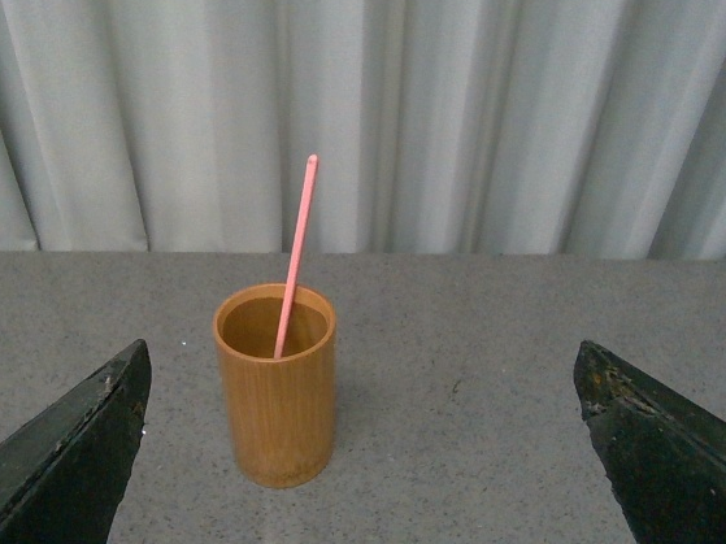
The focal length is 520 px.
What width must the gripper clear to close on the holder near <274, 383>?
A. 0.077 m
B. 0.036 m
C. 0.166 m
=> A
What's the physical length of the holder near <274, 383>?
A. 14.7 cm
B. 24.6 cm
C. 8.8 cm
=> A
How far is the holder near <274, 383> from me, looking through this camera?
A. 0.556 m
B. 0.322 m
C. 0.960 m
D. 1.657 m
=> B
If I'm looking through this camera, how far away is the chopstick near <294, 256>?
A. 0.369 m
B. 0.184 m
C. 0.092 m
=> A
